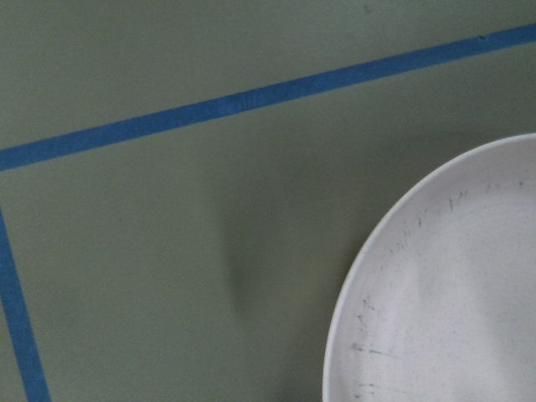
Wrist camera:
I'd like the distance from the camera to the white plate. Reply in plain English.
I'd estimate 19.2 centimetres.
